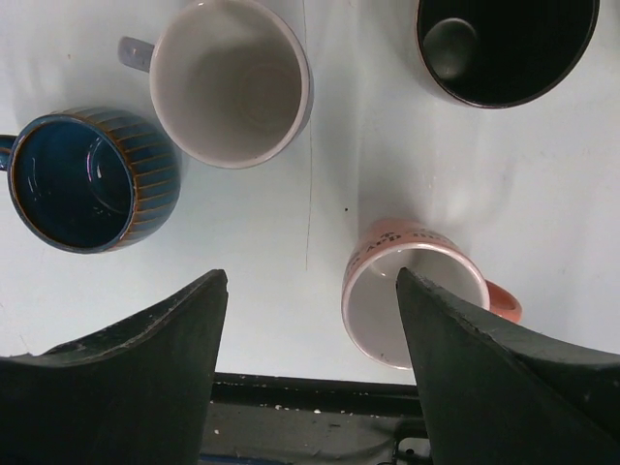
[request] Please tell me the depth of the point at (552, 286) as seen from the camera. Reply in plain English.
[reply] In this image, the depth of the point at (552, 286) is roughly 26.0 centimeters.
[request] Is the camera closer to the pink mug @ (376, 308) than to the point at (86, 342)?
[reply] no
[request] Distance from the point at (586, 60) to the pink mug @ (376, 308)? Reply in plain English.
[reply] A string stretched from the pink mug @ (376, 308) to the point at (586, 60) would measure 18.9 centimeters.
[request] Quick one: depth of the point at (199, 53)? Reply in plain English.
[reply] From the viewpoint of this photo, the point at (199, 53) is 17.5 centimeters away.
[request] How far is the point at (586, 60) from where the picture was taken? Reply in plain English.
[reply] The picture puts the point at (586, 60) at a depth of 21.9 centimeters.
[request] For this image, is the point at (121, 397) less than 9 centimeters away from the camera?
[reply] yes
